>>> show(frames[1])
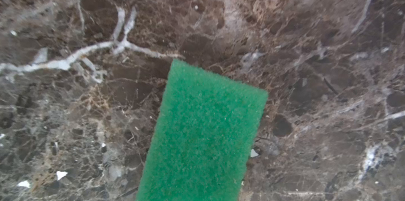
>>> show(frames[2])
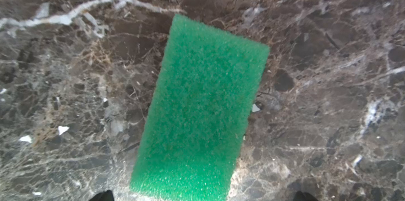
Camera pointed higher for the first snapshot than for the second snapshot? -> yes
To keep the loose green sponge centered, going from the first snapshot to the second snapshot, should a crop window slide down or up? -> up
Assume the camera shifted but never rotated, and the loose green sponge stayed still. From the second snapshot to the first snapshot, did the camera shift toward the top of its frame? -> yes
